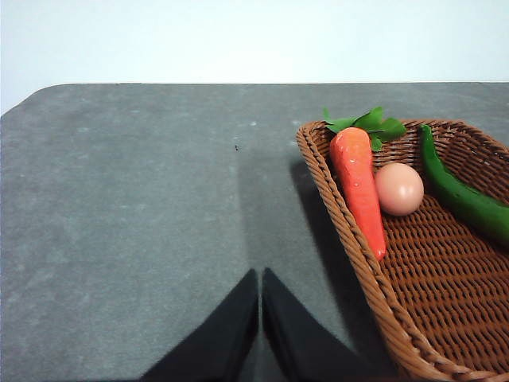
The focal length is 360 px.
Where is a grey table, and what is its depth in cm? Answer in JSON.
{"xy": [120, 207], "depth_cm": 35.7}
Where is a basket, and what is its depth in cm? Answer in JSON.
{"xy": [445, 271], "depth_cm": 27.7}
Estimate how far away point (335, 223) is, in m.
0.247
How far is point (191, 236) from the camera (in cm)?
32.2
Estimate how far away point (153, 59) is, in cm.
67.0
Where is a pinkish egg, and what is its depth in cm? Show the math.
Location: (399, 189)
Endpoints: (395, 163), (406, 215)
Apparent size = √((406 − 395)² + (215 − 163)²) = 53 px
Actual size ≈ 4.9 cm
Depth = focal length × actual size / apparent size = 360 × 4.9 / 53 = 33.3 cm
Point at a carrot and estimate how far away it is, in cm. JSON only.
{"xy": [358, 183], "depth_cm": 31.4}
